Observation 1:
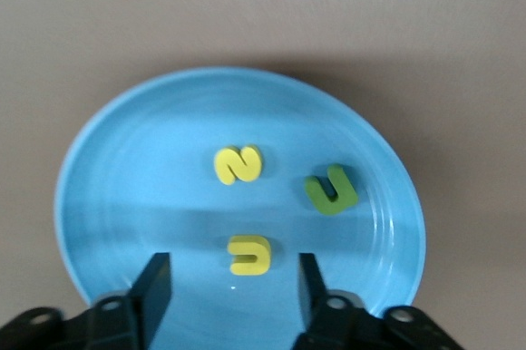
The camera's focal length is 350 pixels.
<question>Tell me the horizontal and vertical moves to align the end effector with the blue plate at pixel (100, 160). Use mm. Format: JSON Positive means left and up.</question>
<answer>{"left_mm": 74, "up_mm": 46}</answer>
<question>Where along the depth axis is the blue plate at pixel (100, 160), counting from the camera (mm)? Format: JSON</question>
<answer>{"estimate_mm": 190}</answer>
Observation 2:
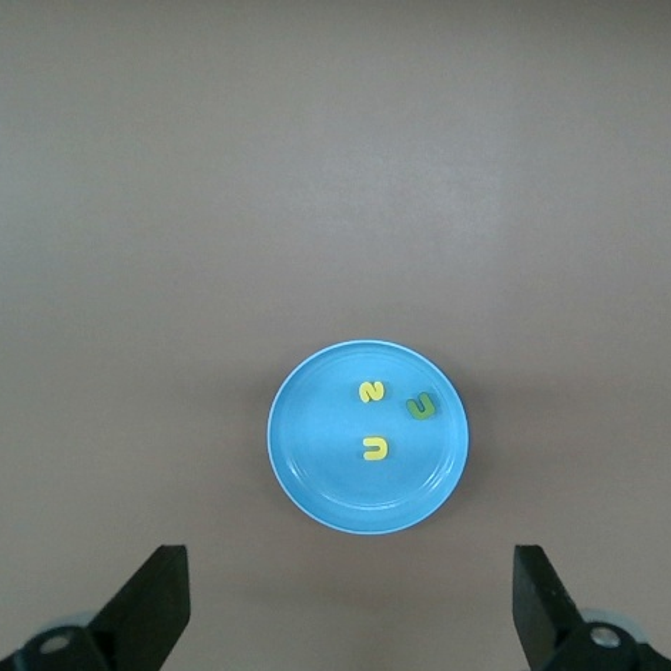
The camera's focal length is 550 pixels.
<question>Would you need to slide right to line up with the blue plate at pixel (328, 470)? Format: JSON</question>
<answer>{"estimate": false}</answer>
